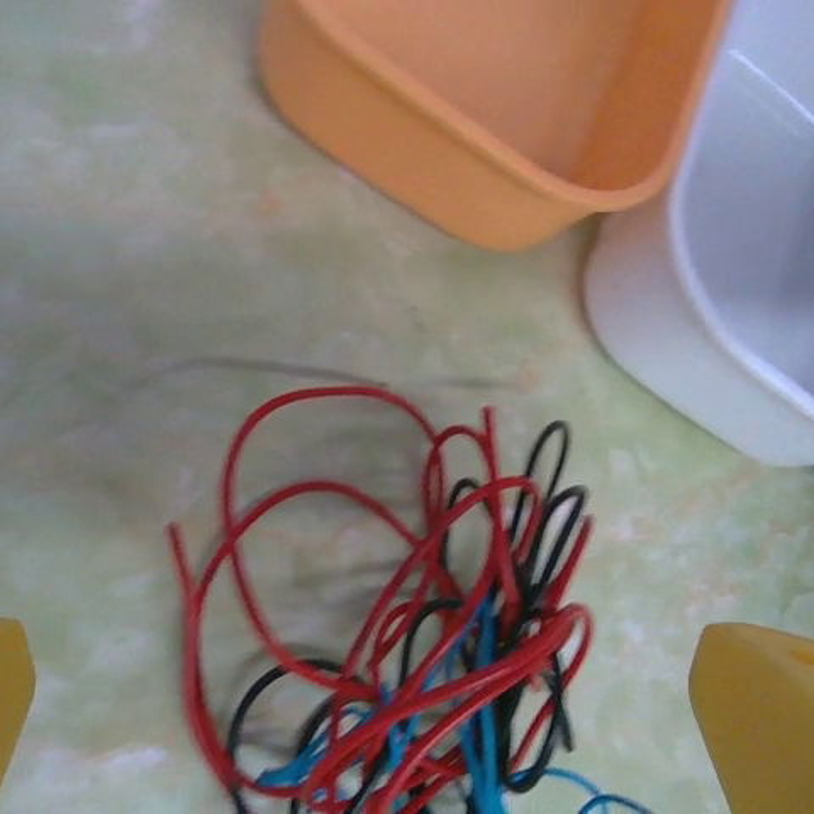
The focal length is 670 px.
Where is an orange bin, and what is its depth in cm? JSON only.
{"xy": [512, 119], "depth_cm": 29.7}
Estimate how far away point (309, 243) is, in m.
0.250
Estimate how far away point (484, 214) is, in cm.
24.2
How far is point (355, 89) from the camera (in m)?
0.211
